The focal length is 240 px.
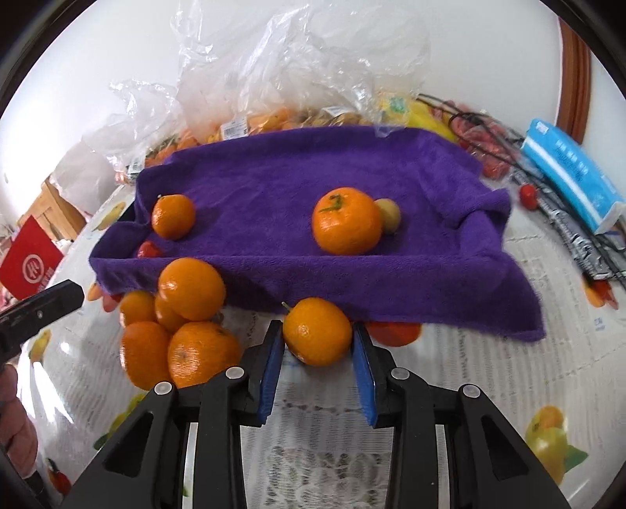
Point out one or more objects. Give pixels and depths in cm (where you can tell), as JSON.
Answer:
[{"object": "red pack", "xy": [29, 262]}, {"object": "blue packet", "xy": [571, 172]}, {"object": "small yellow-green fruit", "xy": [388, 215], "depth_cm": 15.4}, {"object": "purple towel-lined tray", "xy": [274, 188], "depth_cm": 22.5}, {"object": "big orange", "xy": [346, 221], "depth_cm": 13.0}]

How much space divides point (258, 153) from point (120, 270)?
206 millimetres

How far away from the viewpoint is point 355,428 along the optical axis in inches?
3.77

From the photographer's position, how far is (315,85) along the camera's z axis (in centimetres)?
25.2

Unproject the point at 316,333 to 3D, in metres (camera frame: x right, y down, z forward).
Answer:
(-0.001, 0.029, 0.101)

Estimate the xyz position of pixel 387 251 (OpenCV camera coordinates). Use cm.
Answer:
(4.6, -1.0, 15.6)

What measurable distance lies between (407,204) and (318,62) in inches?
7.65

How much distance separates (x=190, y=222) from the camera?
7.51 inches

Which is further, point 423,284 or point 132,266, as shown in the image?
point 132,266

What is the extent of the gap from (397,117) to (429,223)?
0.175 metres

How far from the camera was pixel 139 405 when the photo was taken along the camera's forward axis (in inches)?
2.00

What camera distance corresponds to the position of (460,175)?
15.2 cm

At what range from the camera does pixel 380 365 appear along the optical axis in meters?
0.083

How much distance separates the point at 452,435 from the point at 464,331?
75 millimetres

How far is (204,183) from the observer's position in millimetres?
260

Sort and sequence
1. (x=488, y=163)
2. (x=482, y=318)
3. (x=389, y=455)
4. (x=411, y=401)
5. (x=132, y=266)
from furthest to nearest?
(x=488, y=163) > (x=132, y=266) > (x=482, y=318) > (x=389, y=455) > (x=411, y=401)

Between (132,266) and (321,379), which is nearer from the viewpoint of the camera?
(321,379)

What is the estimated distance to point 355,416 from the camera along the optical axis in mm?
100
